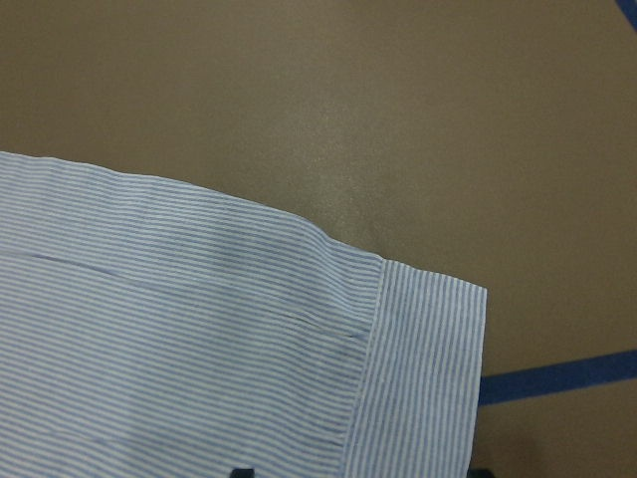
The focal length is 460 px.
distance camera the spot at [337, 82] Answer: Approximately 0.24 m.
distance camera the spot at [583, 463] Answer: Approximately 0.16 m.
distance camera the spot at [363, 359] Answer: Approximately 0.18 m.
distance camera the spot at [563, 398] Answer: Approximately 0.17 m.
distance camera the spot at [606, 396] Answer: Approximately 0.17 m.
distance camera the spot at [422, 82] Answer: Approximately 0.24 m.
